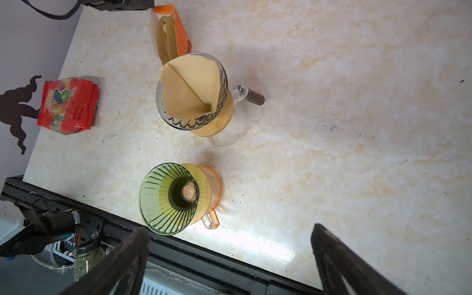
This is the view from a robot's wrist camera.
Lateral offset, tool tip to the green ribbed dripper? No need to be exact. 4 inches left
Along the gripper's pointing direction, how far is the fingertip plane from the green ribbed dripper? No need to be exact. 7 inches
